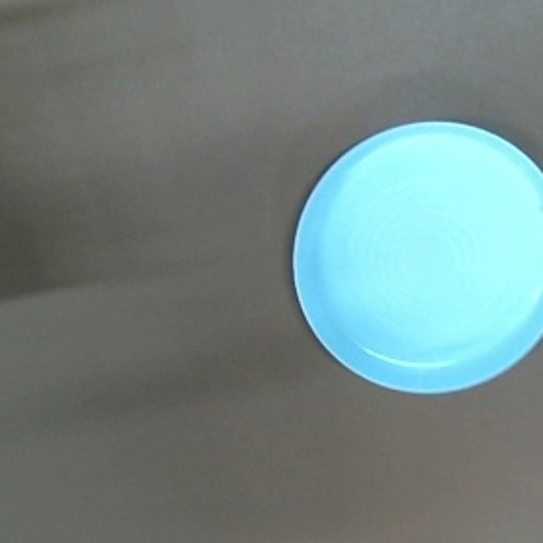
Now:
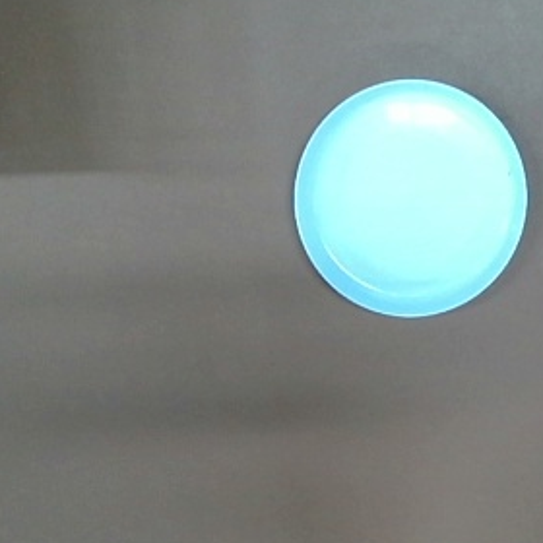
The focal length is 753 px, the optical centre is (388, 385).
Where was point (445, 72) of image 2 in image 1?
[448, 105]
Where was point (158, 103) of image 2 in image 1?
[113, 200]
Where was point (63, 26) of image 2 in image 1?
out of view
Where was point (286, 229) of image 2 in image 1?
[290, 317]
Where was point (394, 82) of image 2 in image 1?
[391, 130]
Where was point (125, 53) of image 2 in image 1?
[61, 149]
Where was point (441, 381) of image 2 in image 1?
[494, 445]
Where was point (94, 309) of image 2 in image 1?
[89, 438]
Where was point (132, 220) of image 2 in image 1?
[112, 336]
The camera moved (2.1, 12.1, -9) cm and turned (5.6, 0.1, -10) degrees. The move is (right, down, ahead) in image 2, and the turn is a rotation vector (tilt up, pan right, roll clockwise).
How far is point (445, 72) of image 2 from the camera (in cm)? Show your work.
Match in image 1: (448, 105)
Lens distortion: small
Without the rotation = (448, 105) rotated by (-5.6, -0.1, 10) degrees = (485, 200)
Shift in y = 200 - 72 = 128 px
Pixels from centre = 200 - 385 = -185 px
Depth = (focal length * move down - pixels from centre * move ahead) / shift = (753 * 12.1 - (-185) * (-9)) / 128 = (9111.3 - 1665) / 128 = 7446.3 / 128 = 58.2 cm
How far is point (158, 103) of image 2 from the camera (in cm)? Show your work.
Match in image 1: (113, 200)
Lens distortion: small
Without the rotation = (113, 200) rotated by (-5.6, -0.1, 10) degrees = (147, 232)
Shift in y = 232 - 103 = 129 px
Pixels from centre = 232 - 385 = -153 px
Depth = (focal length * move down - pixels from centre * move ahead) / shift = (753 * 12.1 - (-153) * (-9)) / 129 = (9111.3 - 1377) / 129 = 7734.3 / 129 = 60.0 cm
